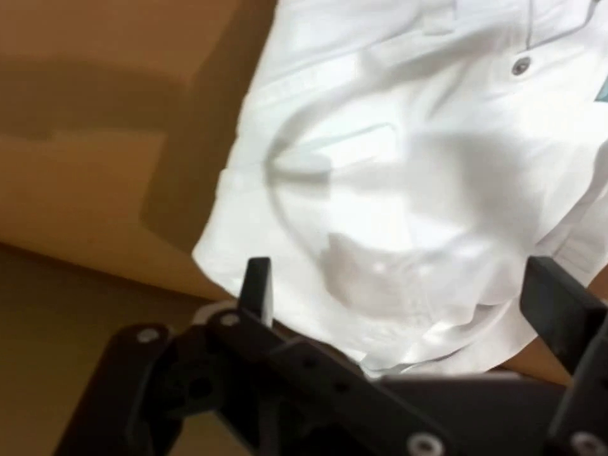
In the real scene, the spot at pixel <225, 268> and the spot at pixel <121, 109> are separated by 12 centimetres, point to point.
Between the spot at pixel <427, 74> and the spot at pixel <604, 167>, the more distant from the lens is the spot at pixel <604, 167>.
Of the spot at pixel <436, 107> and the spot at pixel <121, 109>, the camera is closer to the spot at pixel <436, 107>.
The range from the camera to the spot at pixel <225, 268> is 29 centimetres.
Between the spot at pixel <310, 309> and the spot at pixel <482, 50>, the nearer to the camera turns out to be the spot at pixel <482, 50>.
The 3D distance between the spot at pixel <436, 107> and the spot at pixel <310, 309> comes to 14 centimetres.
